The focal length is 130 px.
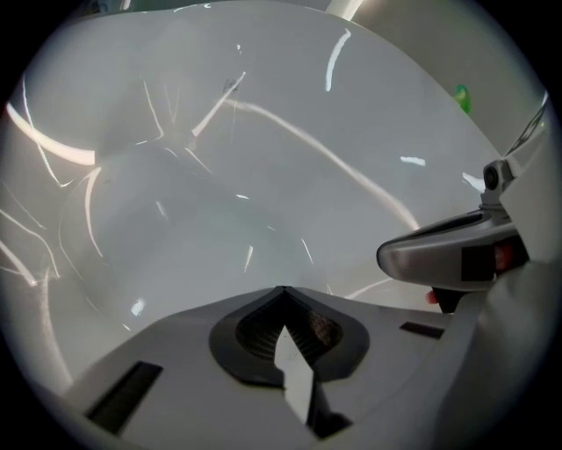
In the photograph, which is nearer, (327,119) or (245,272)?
(327,119)

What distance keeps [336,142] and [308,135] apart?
0.051 m

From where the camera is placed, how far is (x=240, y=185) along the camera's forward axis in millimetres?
277

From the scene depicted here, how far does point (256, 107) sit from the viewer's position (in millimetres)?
203

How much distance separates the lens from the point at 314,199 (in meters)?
0.255

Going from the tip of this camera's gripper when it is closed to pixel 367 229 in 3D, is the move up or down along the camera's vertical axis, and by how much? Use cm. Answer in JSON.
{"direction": "up", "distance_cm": 4.1}

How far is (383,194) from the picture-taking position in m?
0.197

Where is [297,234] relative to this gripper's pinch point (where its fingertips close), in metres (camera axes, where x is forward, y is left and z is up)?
(0.163, -0.024, 0.031)

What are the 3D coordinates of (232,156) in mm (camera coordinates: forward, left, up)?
(263, 108, 146)

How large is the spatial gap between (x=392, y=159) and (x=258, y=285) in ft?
1.069

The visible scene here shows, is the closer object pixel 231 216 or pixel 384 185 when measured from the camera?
pixel 384 185

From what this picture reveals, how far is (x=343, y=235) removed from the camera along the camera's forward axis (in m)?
0.248

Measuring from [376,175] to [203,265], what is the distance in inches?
14.03

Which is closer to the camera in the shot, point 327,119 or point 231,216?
point 327,119

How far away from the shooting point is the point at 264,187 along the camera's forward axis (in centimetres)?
27.0

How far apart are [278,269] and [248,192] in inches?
6.79

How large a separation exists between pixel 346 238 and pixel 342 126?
0.205m

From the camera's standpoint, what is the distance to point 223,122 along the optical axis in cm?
23.2

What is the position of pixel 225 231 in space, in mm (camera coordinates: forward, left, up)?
(255, 114, -17)

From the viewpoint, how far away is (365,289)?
22.8 centimetres

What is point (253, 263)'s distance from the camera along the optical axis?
0.248m

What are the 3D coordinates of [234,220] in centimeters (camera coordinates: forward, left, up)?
(26.8, 9.8, 0.7)

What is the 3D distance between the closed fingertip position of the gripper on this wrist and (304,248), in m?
0.166

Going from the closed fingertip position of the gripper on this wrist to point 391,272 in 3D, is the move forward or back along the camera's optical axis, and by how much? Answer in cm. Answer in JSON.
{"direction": "back", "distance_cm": 2.5}

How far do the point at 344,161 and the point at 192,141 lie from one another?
0.358m
